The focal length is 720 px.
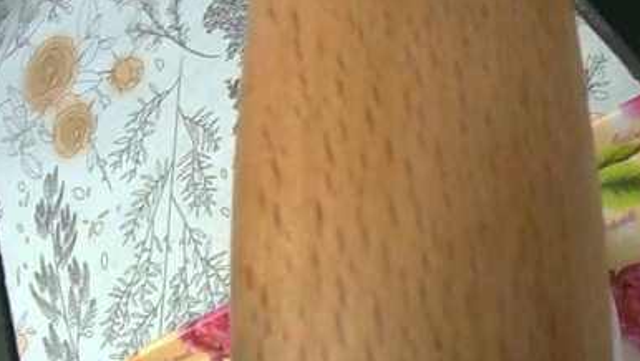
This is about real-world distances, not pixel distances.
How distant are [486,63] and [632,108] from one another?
15.9 centimetres

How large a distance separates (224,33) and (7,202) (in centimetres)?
14.5

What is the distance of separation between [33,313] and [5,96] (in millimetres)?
123

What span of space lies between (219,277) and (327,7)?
236 millimetres

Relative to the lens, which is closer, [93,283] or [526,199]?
[526,199]

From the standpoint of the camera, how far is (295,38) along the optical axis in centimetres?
6.7

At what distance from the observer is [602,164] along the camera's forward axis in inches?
8.32

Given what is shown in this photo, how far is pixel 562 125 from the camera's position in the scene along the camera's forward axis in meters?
0.062

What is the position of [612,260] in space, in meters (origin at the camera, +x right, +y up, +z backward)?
(0.087, -0.024, -0.203)

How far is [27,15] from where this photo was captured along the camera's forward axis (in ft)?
1.362

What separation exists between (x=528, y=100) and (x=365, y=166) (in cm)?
1.6

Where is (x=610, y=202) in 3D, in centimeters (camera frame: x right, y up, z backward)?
(8.9, -0.6, -20.8)

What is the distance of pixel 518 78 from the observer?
0.203 ft

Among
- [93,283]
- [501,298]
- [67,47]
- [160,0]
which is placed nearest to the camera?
[501,298]

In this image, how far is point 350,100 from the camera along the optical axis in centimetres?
6.2

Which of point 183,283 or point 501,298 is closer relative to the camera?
point 501,298

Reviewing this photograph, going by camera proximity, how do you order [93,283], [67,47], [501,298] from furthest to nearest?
[67,47] → [93,283] → [501,298]

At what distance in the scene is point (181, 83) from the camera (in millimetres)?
334

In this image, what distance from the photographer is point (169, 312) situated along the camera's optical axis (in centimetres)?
30.2

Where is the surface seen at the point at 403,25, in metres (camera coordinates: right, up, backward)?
(0.008, 0.013, -0.064)

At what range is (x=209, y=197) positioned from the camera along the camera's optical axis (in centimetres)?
30.7
